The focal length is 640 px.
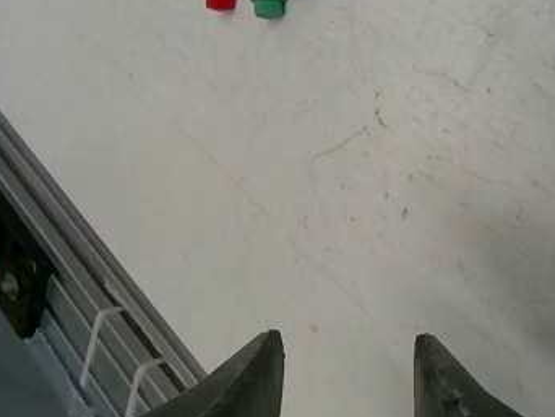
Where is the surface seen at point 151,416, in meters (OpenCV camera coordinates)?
(-0.019, 0.031, 0.096)

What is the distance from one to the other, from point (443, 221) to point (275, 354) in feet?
0.28

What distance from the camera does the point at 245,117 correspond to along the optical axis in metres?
0.27

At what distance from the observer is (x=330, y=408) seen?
0.25 meters

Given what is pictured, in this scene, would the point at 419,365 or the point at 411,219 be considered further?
the point at 411,219

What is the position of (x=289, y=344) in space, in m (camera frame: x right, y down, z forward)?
(0.005, 0.057, 0.262)

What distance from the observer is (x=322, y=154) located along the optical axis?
0.24 m

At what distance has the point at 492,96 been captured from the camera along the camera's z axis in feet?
0.61

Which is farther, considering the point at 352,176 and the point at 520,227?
the point at 352,176

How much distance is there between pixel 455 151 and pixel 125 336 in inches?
9.55

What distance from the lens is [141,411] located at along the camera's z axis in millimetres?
364

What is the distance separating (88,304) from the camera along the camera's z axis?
401mm

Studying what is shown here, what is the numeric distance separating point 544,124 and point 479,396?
10.3 centimetres

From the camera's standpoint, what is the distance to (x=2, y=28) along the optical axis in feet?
1.44

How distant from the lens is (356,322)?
23.4 centimetres

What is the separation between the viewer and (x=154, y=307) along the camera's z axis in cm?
34.0

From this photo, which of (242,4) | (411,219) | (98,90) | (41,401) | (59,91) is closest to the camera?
(411,219)

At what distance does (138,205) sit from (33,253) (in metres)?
0.13

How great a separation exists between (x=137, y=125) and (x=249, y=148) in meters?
0.09

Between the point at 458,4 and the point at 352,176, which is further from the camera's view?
the point at 352,176

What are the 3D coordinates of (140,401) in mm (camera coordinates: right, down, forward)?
(-76, 108, 358)

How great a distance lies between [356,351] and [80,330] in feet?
0.77

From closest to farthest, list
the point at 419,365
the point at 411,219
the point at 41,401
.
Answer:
the point at 419,365
the point at 411,219
the point at 41,401
